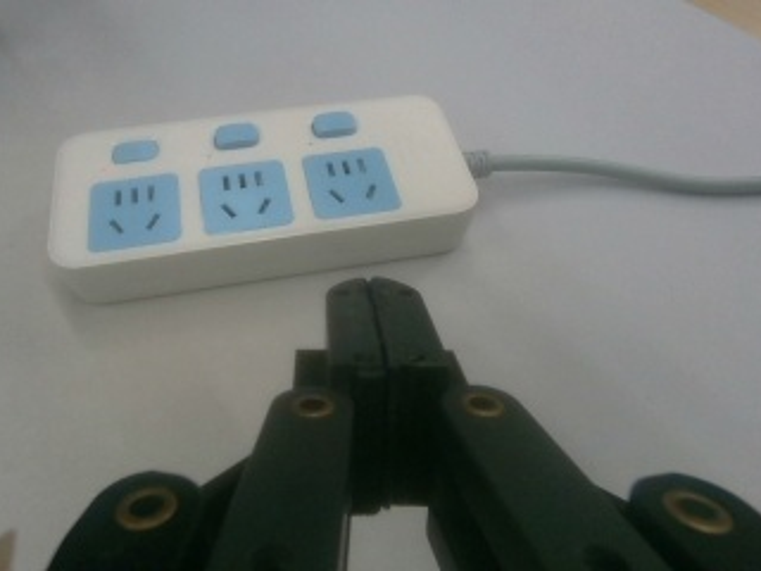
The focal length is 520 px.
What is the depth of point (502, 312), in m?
0.211
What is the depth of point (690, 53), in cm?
30.2
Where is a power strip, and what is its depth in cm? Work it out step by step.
Pixel: (205, 203)
Endpoints: (50, 224), (464, 165)
Size in pixels = √((464 − 50)² + (224 − 165)²) = 418 px
Real size ≈ 16.4 cm
Distance = focal length × real size / size in pixels = 520 × 16.4 / 418 = 20.4 cm
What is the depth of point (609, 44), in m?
0.305
